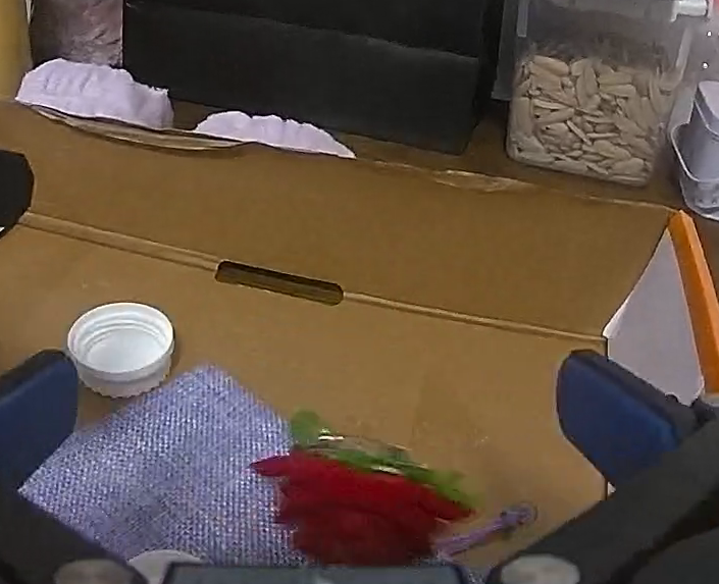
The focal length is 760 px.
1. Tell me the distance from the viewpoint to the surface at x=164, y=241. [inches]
Around 13.6 inches.
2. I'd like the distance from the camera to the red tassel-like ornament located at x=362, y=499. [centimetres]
23.3 centimetres from the camera.
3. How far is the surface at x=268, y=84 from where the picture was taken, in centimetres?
48.2 centimetres.
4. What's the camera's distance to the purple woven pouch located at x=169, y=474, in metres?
Close to 0.241 metres.
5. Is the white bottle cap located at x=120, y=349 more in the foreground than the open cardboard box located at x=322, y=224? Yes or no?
Yes
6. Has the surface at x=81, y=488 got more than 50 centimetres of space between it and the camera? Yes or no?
No
